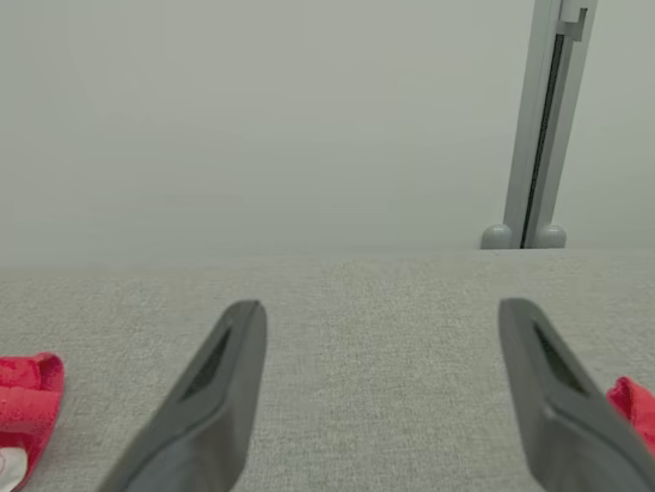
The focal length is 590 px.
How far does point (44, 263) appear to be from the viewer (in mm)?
794

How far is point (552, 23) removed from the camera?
0.647 m

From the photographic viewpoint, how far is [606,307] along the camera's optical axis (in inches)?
13.32

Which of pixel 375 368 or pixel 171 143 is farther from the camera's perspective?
pixel 171 143

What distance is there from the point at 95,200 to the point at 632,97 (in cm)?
66.3

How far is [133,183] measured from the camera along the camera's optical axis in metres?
0.741

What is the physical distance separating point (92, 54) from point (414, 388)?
0.565 meters

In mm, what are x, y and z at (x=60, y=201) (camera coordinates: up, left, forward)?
(52, 321, 752)

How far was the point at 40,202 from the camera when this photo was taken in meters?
0.753

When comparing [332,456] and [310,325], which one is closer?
[332,456]

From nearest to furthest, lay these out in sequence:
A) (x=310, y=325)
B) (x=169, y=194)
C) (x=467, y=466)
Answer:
(x=467, y=466) < (x=310, y=325) < (x=169, y=194)

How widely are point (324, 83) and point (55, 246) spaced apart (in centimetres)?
39.9

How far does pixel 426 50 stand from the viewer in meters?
0.661

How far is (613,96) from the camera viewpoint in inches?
26.64

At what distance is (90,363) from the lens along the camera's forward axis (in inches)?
12.27

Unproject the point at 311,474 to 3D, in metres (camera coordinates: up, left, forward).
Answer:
(-0.092, 0.006, 0.232)

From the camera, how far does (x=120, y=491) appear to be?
6.8 cm

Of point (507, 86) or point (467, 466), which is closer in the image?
point (467, 466)

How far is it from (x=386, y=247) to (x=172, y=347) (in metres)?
0.475

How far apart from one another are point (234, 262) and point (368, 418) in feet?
0.633

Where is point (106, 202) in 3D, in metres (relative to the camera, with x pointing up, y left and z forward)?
(0.051, 0.265, 0.751)

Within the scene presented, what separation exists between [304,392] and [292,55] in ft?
1.573

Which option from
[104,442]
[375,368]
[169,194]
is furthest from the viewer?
[169,194]
